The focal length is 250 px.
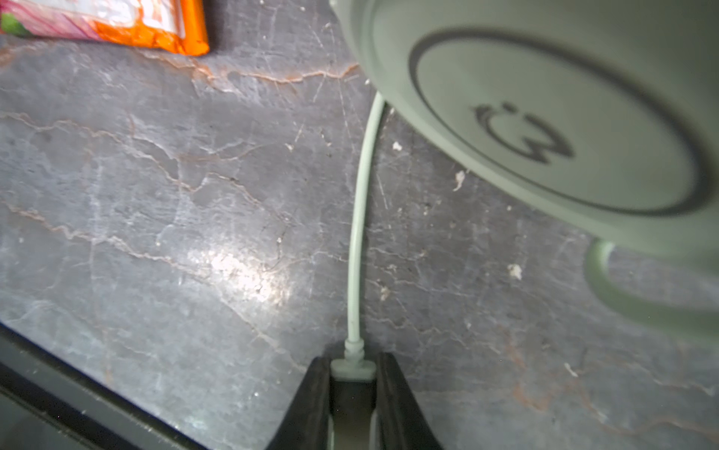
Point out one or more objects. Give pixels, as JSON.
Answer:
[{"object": "cable", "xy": [360, 218]}]

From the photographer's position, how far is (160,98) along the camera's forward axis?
100 mm

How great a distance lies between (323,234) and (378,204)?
0.024 metres

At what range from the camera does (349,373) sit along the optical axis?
0.289 ft

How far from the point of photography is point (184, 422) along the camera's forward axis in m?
0.099

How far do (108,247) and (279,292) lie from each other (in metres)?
0.071

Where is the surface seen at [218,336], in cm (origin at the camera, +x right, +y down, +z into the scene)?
(-5.2, 4.2, 9.9)

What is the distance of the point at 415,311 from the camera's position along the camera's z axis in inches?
3.78

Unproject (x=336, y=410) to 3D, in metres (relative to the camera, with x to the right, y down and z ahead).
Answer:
(-0.005, 0.061, 0.088)

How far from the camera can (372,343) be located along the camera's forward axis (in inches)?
3.80

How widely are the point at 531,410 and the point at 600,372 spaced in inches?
1.14

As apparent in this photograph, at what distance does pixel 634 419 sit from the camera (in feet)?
0.305

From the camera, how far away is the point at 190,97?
0.100m

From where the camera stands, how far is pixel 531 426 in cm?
9.4

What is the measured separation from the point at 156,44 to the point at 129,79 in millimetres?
21
